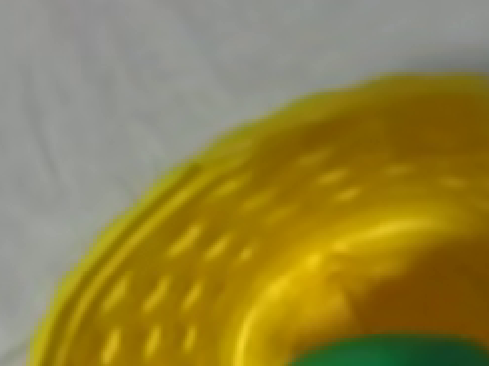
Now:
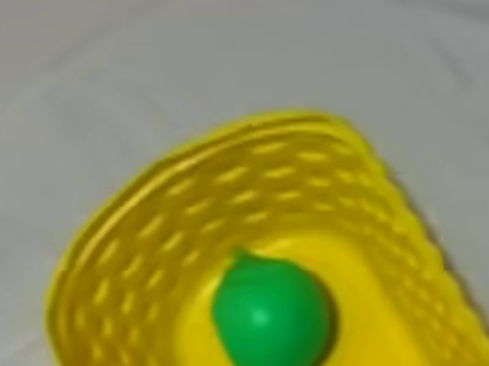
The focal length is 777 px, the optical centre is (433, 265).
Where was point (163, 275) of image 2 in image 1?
[203, 288]
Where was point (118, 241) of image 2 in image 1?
[134, 272]
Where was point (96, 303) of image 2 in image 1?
[106, 359]
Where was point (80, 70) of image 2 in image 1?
out of view
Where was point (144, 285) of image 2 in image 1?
[176, 310]
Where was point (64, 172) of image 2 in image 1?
[43, 92]
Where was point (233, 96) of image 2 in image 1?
out of view
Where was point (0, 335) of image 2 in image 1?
out of view
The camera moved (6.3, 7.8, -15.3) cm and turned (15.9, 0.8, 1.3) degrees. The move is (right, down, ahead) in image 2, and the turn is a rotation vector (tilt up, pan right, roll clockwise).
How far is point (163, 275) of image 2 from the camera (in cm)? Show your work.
Same point in image 1: (203, 288)
Lens distortion: too large to triangulate
Estimated depth ≈ 41.0 cm
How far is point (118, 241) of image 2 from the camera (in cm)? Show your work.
Same point in image 1: (134, 272)
Lens distortion: too large to triangulate
Estimated depth ≈ 36.7 cm
